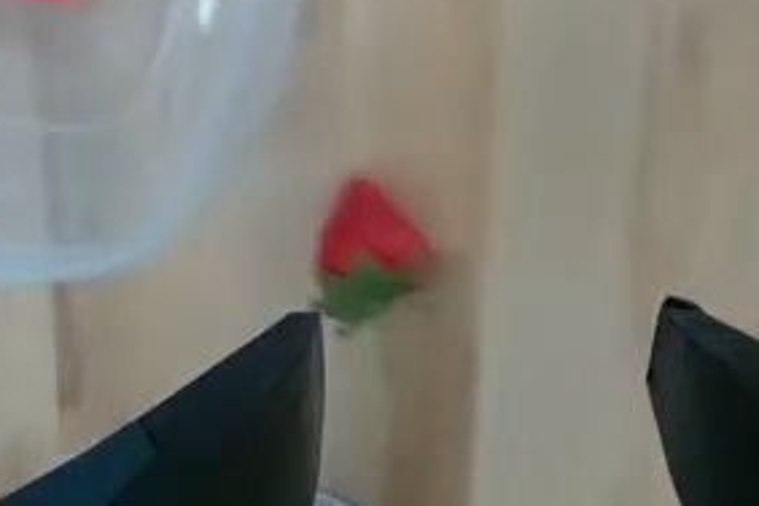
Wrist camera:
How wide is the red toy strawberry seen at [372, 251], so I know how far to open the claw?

~3.2 cm.

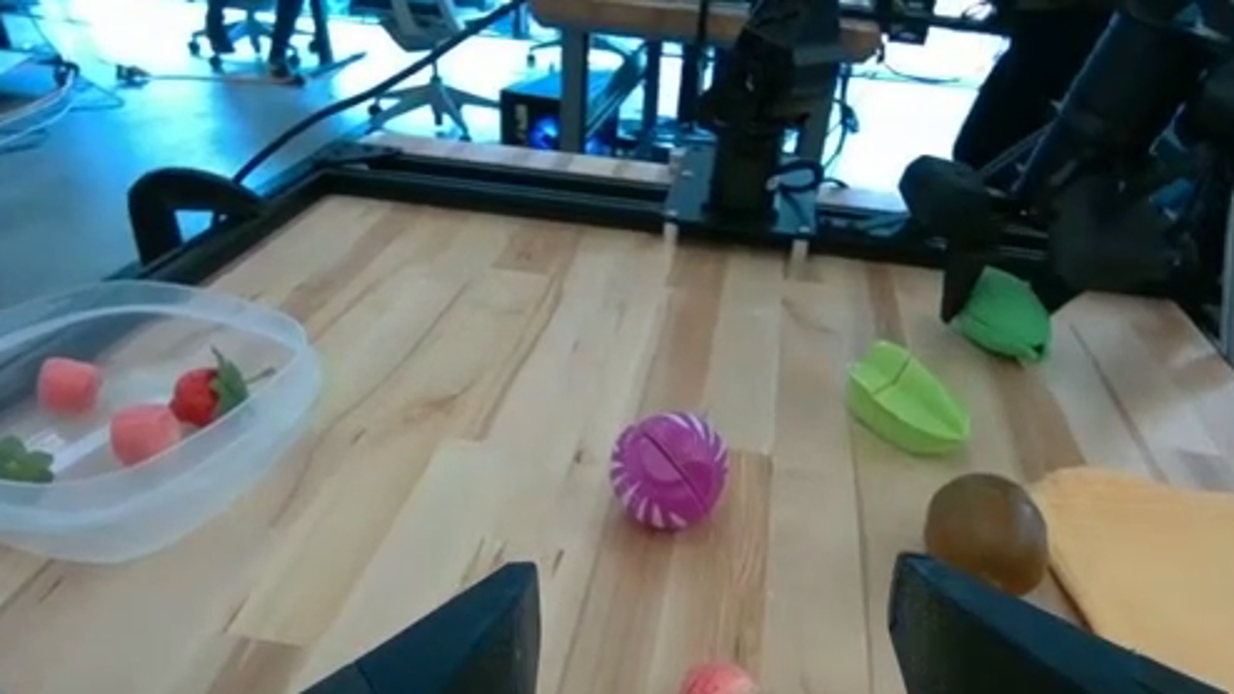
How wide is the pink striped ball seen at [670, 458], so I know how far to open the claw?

~5.3 cm.

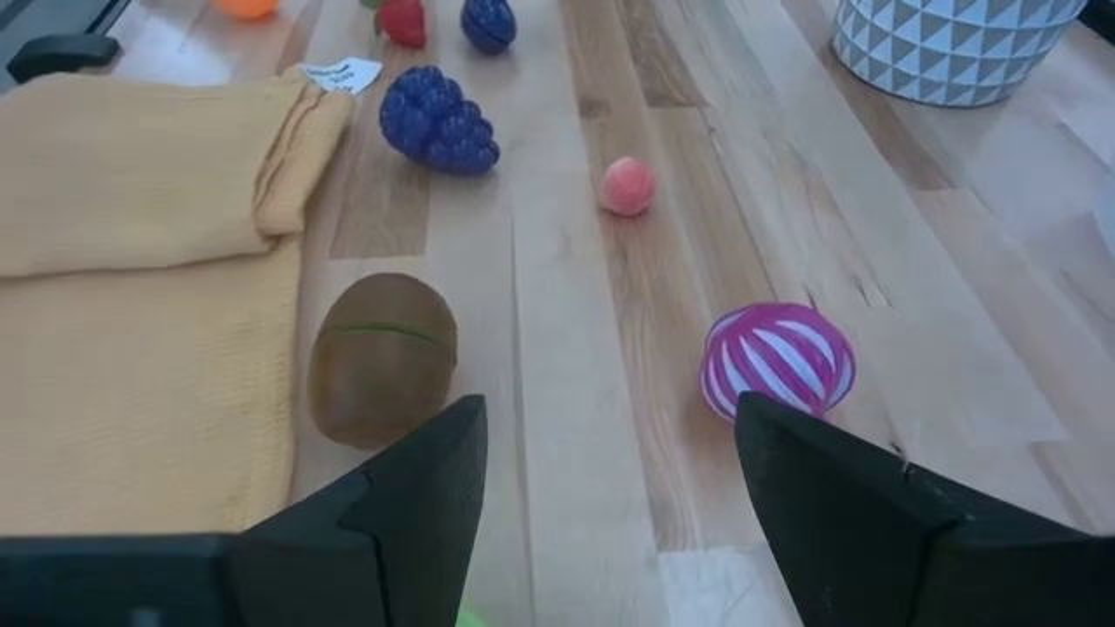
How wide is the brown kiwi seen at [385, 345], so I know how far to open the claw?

~4.9 cm.

